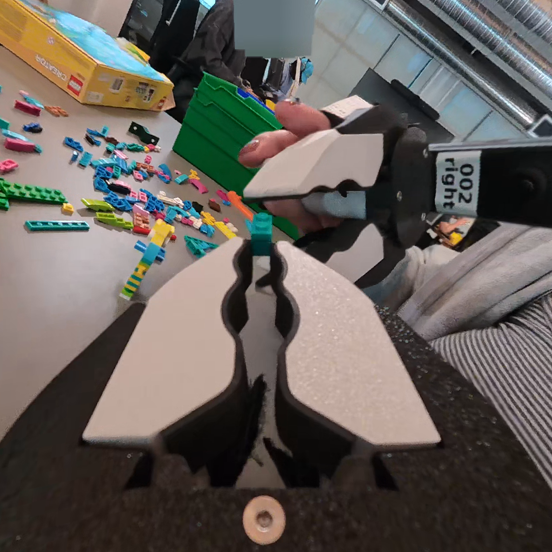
distant one of the spot at pixel column 324, row 346, the spot at pixel column 357, row 102: The spot at pixel column 357, row 102.
distant one of the spot at pixel column 138, row 296, the spot at pixel column 550, row 152: The spot at pixel column 138, row 296.
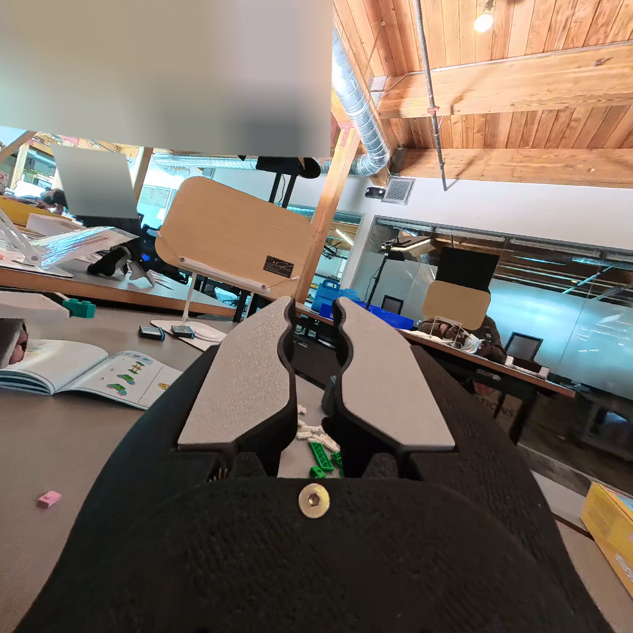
distant one of the spot at pixel column 270, row 415, the spot at pixel column 611, row 215: The spot at pixel column 611, row 215.
distant one of the spot at pixel column 351, row 78, the spot at pixel column 318, row 206: The spot at pixel column 318, row 206.
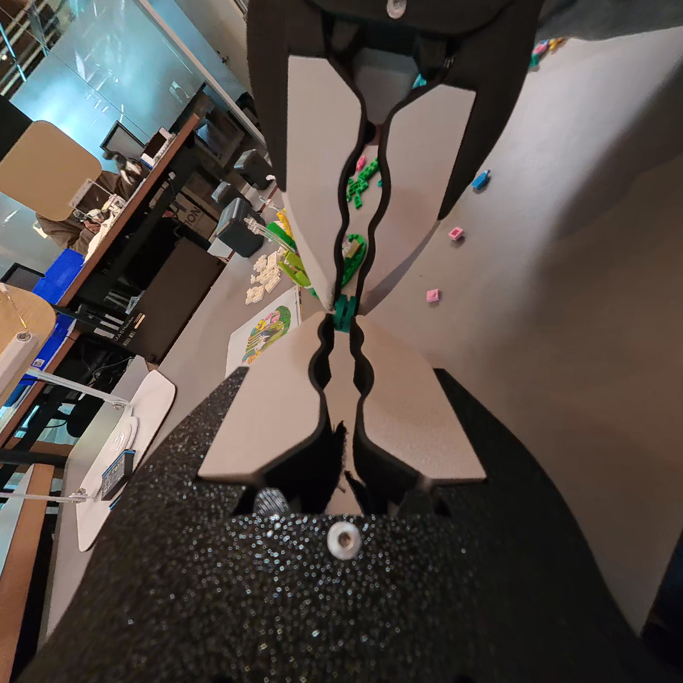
distant one of the spot at pixel column 86, row 77, the spot at pixel column 29, row 334: The spot at pixel column 86, row 77.
distant one of the spot at pixel column 260, row 395, the spot at pixel column 75, row 116: The spot at pixel column 75, row 116.
